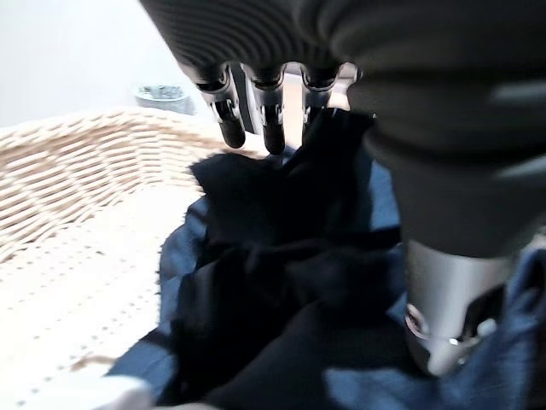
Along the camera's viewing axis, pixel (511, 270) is 0.068 metres out.
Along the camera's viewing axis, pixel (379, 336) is 0.124 metres out.
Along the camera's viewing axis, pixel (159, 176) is 0.274 metres out.
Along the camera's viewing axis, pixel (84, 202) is 0.238 metres out.
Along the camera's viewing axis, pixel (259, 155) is 0.235 metres out.
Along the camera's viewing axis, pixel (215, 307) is 0.149 metres out.
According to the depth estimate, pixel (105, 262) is 0.214 metres from the camera.
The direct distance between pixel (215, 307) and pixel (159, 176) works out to 0.178 metres.
